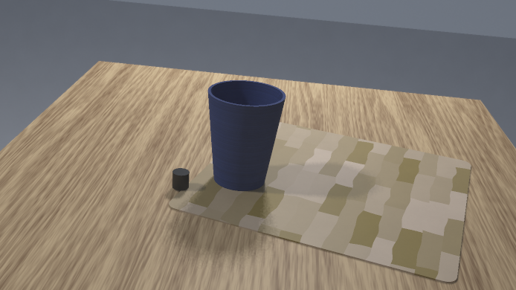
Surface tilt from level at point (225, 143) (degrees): 83
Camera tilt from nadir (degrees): 66
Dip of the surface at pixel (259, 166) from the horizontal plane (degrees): 83
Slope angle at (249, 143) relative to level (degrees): 83
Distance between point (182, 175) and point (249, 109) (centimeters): 10.5
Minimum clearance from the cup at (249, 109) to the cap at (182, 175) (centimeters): 3.0
